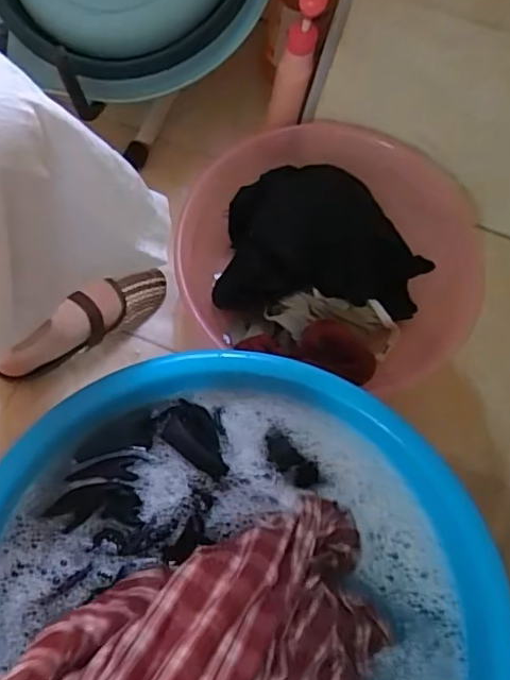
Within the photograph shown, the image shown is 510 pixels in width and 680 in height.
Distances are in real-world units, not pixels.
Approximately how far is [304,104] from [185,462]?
480mm

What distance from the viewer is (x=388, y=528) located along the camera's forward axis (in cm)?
59.3

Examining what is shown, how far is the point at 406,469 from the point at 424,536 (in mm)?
66

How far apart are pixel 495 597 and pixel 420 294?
14.19 inches

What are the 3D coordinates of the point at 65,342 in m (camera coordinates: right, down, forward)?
(-0.221, 0.003, 0.665)

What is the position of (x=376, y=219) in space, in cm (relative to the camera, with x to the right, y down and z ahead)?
(15.3, -15.5, 79.3)

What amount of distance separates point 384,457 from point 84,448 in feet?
0.971

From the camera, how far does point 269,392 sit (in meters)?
0.610

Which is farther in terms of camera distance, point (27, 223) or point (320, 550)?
point (320, 550)

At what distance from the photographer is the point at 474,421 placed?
2.551ft

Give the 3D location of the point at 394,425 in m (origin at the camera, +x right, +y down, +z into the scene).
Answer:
(0.134, 0.084, 0.603)

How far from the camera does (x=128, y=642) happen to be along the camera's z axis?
330mm

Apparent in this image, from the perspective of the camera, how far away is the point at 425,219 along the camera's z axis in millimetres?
788

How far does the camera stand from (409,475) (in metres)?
0.604

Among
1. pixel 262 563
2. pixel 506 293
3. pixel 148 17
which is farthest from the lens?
pixel 506 293

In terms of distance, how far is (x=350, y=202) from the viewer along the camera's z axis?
789 millimetres

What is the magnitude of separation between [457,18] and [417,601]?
580mm

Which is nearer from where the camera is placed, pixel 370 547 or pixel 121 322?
pixel 370 547

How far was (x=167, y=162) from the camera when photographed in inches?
34.56

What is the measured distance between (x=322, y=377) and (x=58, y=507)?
0.285 meters

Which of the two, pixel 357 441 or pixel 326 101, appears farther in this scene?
pixel 326 101

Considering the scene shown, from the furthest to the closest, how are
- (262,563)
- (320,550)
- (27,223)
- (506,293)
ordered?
(506,293), (320,550), (262,563), (27,223)

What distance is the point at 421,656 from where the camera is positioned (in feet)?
1.832
